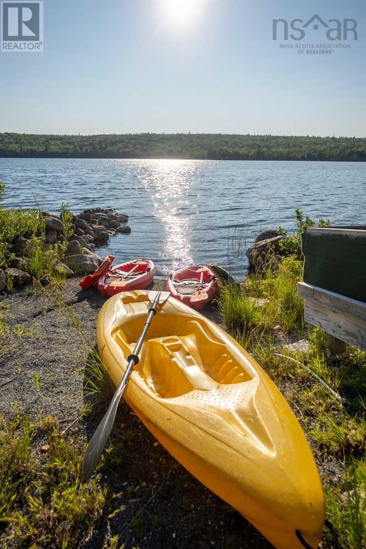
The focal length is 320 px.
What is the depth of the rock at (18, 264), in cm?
569.9
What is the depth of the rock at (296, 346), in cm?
334.8
